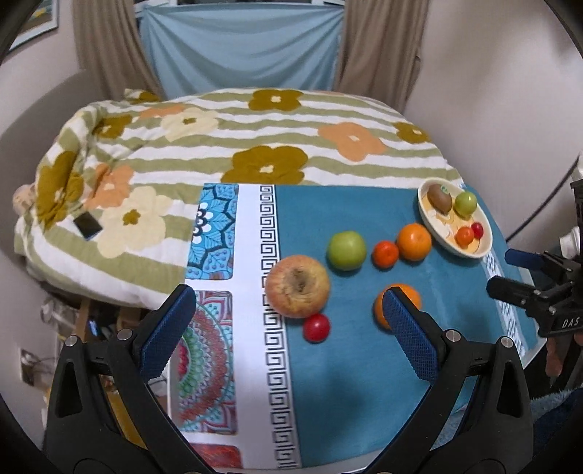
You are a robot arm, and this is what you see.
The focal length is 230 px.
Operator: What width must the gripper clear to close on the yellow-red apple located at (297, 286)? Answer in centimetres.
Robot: Maybe 7.0 centimetres.
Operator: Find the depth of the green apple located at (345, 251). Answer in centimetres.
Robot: The camera is 27.0 centimetres from the green apple located at (345, 251).
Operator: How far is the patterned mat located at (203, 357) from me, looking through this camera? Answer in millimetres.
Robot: That's 212 millimetres.
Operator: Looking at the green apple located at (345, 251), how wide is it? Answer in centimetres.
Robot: roughly 5.3 centimetres
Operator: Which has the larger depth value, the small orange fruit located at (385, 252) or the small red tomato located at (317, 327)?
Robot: I'd go with the small orange fruit.
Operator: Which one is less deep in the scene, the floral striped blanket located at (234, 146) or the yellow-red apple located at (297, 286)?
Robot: The nearer one is the yellow-red apple.
